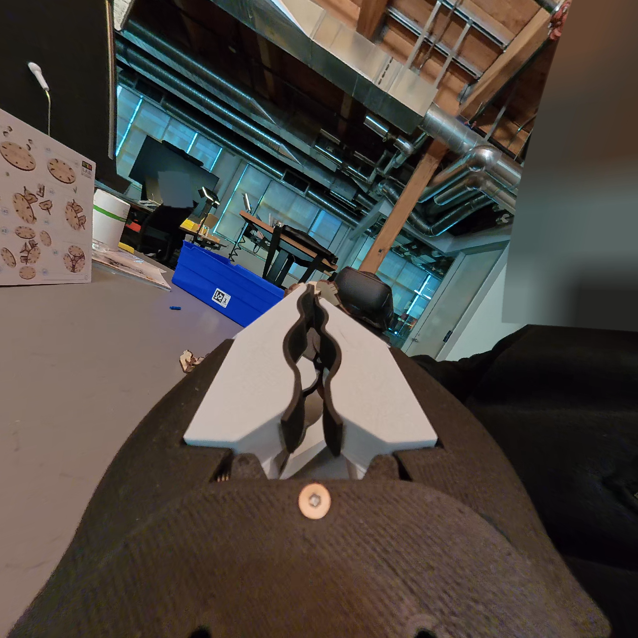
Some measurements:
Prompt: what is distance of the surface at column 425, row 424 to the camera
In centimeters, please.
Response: 7 centimeters, roughly.

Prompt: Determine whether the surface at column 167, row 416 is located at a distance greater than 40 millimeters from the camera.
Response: Yes

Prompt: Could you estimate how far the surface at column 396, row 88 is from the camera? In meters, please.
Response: The depth is 2.31 meters.

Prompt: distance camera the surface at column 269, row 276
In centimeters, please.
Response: 192 centimeters from the camera.

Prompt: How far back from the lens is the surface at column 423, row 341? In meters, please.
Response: It's about 3.86 meters away.

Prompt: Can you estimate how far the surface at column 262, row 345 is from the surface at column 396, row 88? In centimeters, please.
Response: The distance is about 306 centimeters.

